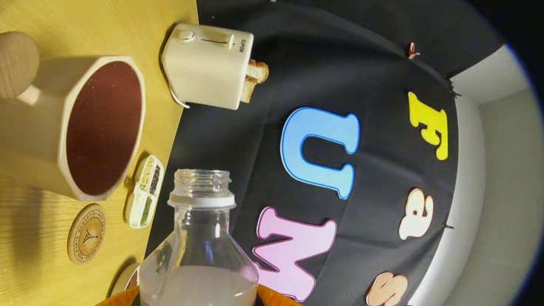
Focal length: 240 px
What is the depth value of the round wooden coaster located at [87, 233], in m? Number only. 0.210
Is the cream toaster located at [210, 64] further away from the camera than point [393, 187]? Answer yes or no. no
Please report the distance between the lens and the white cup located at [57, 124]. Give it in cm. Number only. 6.1
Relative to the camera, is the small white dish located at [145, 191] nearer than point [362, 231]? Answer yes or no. yes
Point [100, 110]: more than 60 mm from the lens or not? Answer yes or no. yes
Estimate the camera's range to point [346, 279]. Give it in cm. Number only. 80.1
